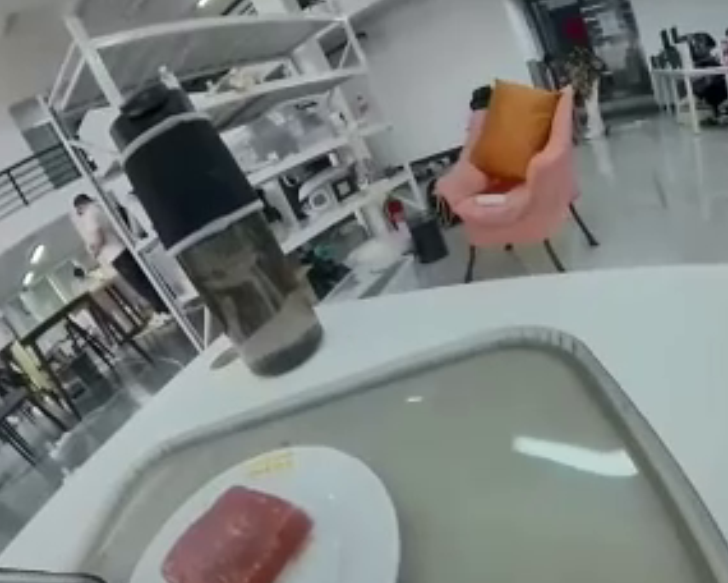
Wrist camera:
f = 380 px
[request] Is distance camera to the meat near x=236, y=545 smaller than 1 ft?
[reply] yes
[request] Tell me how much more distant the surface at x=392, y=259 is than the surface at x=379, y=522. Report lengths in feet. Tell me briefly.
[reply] Around 8.5 ft, I think.
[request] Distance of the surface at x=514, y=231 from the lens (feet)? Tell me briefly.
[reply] It's roughly 6.4 ft from the lens.
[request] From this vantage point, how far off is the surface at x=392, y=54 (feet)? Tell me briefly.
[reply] Approximately 18.5 ft.
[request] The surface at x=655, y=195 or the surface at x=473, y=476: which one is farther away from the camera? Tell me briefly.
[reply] The surface at x=655, y=195 is the farther one.
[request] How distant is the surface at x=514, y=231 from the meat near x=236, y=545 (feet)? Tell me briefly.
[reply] That's roughly 6.7 ft.
